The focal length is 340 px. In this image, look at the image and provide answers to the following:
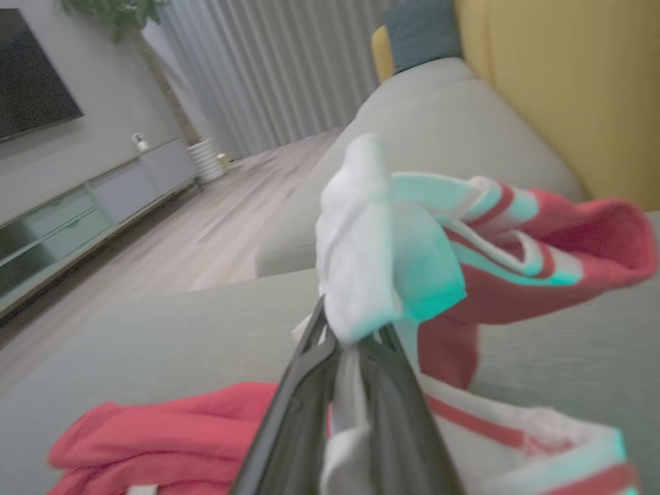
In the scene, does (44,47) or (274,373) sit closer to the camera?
(274,373)

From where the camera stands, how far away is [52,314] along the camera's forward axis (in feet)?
5.897

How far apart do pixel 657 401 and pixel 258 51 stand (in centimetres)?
397.0

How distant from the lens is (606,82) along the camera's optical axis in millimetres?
397

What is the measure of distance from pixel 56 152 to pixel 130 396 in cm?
277.3

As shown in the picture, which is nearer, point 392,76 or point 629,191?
point 629,191

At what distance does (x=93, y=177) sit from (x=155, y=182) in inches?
20.82

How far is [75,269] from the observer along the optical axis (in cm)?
238.5

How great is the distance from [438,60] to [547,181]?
219.7 centimetres

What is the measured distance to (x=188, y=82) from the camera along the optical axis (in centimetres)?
378.4

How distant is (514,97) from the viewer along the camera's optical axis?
936 millimetres

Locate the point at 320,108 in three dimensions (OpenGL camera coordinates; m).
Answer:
(-0.100, 1.434, -3.649)

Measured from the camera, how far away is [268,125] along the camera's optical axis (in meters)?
3.860

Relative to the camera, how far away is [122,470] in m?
0.205

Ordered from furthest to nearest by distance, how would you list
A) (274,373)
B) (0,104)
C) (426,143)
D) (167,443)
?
(0,104)
(426,143)
(274,373)
(167,443)

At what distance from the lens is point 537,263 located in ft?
0.291

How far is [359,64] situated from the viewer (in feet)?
11.011

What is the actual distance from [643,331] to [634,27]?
1.105ft

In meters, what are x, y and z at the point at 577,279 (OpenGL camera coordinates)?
(0.068, -0.009, -0.088)

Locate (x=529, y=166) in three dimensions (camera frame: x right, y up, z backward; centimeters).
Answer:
(30.4, 12.5, -51.2)

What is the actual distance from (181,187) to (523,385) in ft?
10.550

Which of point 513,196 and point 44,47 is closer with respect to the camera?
point 513,196

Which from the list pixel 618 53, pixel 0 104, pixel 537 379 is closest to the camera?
pixel 537 379
